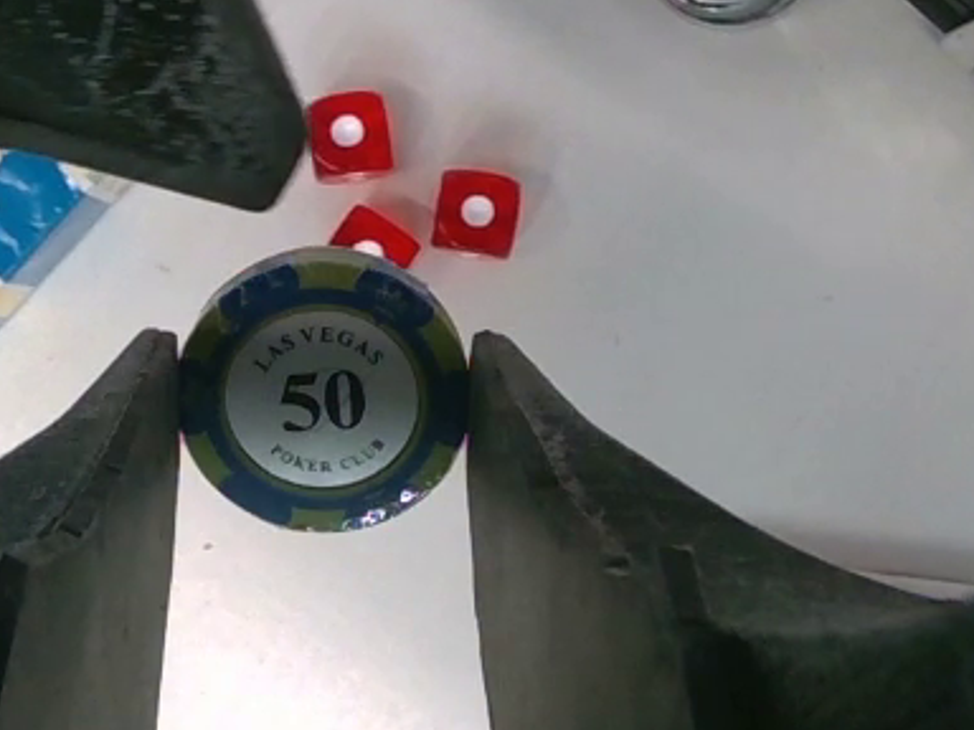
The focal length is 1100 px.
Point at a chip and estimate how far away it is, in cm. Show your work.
Location: (320, 394)
Edges: (323, 247), (323, 528)
Apparent size = 528 - 247 = 281 px
Physical size ≈ 3.9 cm
Depth = focal length · physical size / apparent size = 1100 · 3.9 / 281 = 15.3 cm
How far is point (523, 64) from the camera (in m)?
0.253
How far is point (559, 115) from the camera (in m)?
0.251
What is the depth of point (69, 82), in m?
0.112
